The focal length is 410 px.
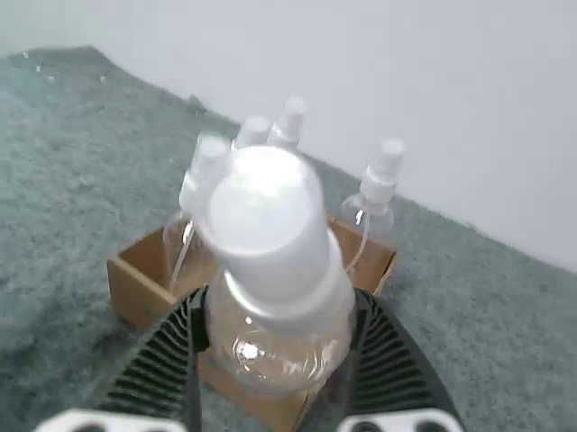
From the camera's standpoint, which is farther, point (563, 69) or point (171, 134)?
point (171, 134)

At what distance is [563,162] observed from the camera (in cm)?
39.7

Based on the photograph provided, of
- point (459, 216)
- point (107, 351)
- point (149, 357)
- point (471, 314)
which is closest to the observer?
point (149, 357)

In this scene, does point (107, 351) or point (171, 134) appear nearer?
point (107, 351)

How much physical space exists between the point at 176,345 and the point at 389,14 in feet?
1.378

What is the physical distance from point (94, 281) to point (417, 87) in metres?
0.364

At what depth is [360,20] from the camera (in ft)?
1.437

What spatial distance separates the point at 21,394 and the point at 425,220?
1.293ft

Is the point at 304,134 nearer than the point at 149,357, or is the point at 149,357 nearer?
the point at 149,357

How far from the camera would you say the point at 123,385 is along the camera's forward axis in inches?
3.34

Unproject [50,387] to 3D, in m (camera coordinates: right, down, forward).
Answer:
(-0.149, 0.104, 0.247)

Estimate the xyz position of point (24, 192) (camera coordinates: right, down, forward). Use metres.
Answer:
(-0.256, -0.023, 0.384)

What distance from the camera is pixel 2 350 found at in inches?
10.22

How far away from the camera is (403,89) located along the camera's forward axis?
0.445m

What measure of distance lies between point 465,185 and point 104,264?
37.2cm

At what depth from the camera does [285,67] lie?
1.661ft

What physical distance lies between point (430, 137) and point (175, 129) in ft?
1.048

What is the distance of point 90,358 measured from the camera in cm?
26.5

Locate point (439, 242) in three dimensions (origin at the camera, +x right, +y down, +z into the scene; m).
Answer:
(0.151, 0.028, 0.432)

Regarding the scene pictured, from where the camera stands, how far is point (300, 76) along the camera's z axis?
501 millimetres

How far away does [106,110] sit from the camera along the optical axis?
540mm

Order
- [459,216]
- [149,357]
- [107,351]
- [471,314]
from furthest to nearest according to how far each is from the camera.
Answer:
[459,216] → [471,314] → [107,351] → [149,357]

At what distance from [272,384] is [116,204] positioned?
331 millimetres
